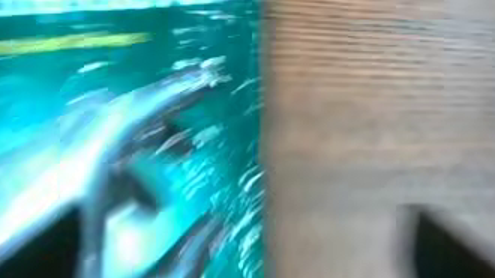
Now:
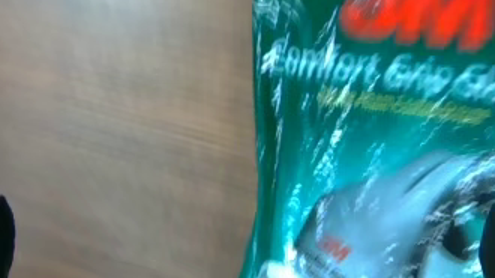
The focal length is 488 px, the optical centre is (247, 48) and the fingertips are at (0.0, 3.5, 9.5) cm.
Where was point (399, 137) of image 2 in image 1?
[27, 87]
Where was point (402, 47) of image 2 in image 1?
out of view
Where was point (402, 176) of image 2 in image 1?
[50, 134]
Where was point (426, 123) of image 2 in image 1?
[58, 62]
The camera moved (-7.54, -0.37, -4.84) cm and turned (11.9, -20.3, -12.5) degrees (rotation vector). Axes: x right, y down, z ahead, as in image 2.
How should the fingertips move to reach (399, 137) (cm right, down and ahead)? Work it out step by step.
Match in image 1: (27, 87)
Lens distortion: small
With the camera's turn undone = (27, 87) rotated by (-11.9, 20.3, 12.5) degrees = (195, 156)
Disparity in x = 195 - 399 = -204 px
Pixels from centre = 195 - 247 = -52 px
Depth = (focal length · move right - pixels from centre · move ahead) / disparity = (488 · (-7.54) - (-52) · (-4.84)) / (-204) = (-3679.52 - 251.68) / (-204) = -3931.2 / (-204) = 19.3 cm
Right of the camera = (x - centre x) · depth / focal length = (399 - 247) · 19.3 / 488 = 6.0 cm
Down from the camera = (y - centre y) · depth / focal length = (137 - 48) · 19.3 / 488 = 3.5 cm
Offset = (right, down, depth) - fingertips = (6.0, 3.5, 19.3) - (0.0, 3.5, 9.5) = (6.0, 0.0, 9.8) cm
Is that point where the fingertips would close? no
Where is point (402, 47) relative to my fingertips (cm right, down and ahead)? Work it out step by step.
Match in image 1: out of view, so can't triangulate
Depth ≈ 18.9 cm
Right of the camera = (x - centre x) · depth / focal length = (402 - 247) · 18.9 / 488 = 6.0 cm
Down from the camera = (y - centre y) · depth / focal length = (47 - 48) · 18.9 / 488 = 0.0 cm
Offset = (right, down, depth) - fingertips = (6.0, 0.0, 18.9) - (0.0, 3.5, 9.5) = (6.0, -3.5, 9.4) cm
Is that point where the fingertips would close? no
